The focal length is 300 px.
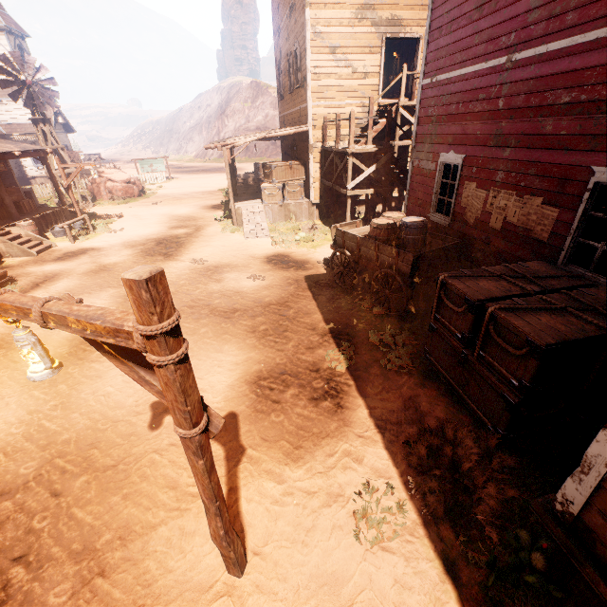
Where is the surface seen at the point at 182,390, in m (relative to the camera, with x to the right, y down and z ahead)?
(-0.74, 0.53, 1.87)

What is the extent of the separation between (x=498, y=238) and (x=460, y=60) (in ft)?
13.7

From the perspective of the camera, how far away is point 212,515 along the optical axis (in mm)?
2572

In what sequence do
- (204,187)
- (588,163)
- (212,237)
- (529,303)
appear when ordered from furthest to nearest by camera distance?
(204,187) > (212,237) > (588,163) > (529,303)

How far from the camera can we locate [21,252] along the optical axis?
479 inches

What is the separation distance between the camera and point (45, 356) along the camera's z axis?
2355mm

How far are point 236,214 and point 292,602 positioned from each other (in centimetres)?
1404

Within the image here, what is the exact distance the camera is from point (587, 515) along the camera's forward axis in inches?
93.5

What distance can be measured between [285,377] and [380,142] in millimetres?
12318

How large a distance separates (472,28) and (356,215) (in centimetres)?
960

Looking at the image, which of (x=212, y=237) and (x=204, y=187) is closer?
(x=212, y=237)

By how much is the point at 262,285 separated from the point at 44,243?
35.9ft

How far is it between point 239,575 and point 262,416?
2.05 m

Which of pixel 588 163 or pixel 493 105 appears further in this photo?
pixel 493 105

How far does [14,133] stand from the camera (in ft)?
101

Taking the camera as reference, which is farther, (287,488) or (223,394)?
(223,394)

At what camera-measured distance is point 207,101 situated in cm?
6794

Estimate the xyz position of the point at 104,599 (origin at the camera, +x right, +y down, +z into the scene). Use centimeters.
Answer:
(-199, 297, 304)

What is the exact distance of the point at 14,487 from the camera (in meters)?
4.07

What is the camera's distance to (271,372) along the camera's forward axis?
5840mm

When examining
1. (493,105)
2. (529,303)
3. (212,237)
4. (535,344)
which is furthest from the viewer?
(212,237)

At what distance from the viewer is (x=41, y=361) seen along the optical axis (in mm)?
2393

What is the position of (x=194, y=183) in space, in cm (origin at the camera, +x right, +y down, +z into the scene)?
(-1053, -1164, 2944)
